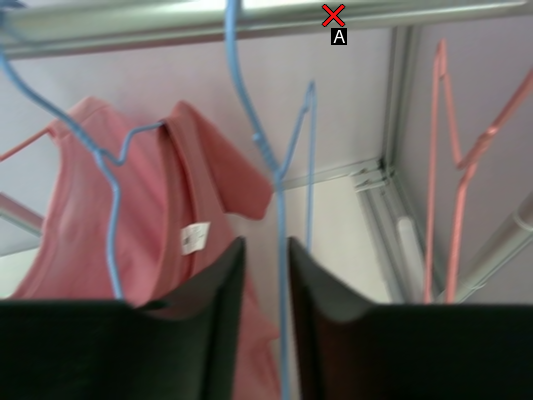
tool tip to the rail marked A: 9.2 cm
